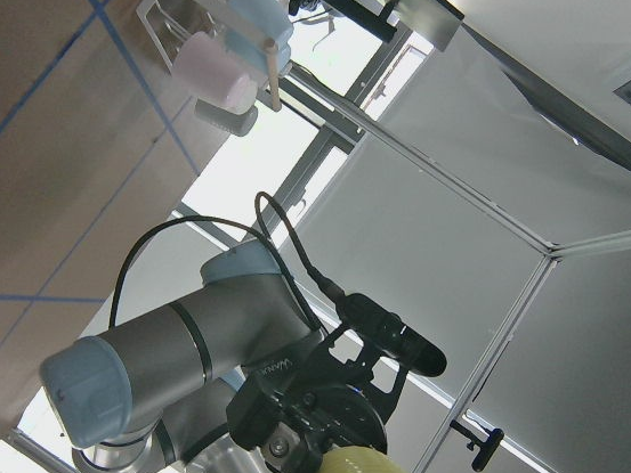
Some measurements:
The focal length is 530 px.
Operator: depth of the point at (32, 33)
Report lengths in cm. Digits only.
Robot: 55.4
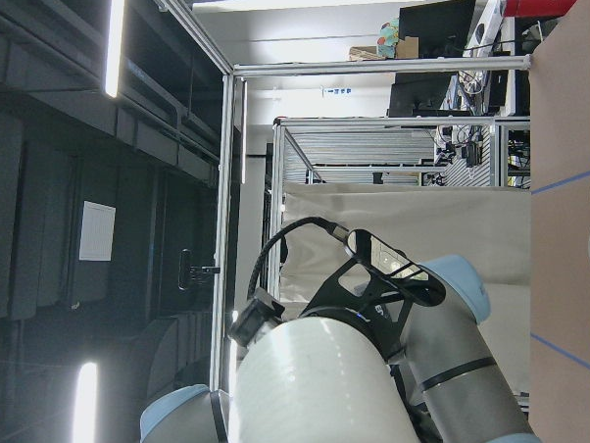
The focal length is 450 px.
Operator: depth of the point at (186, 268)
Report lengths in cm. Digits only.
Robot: 137.1
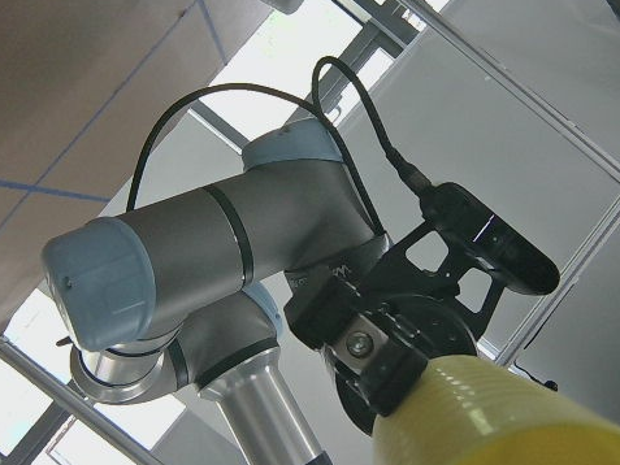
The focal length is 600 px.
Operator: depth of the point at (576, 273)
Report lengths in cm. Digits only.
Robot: 135.5
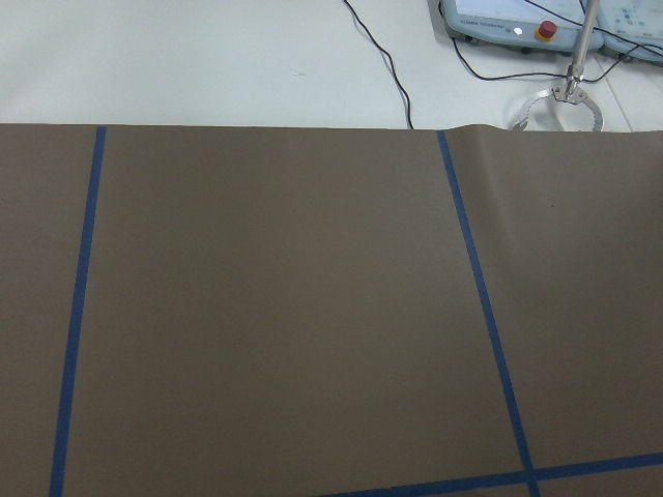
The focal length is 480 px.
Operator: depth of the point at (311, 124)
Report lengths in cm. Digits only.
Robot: 71.9
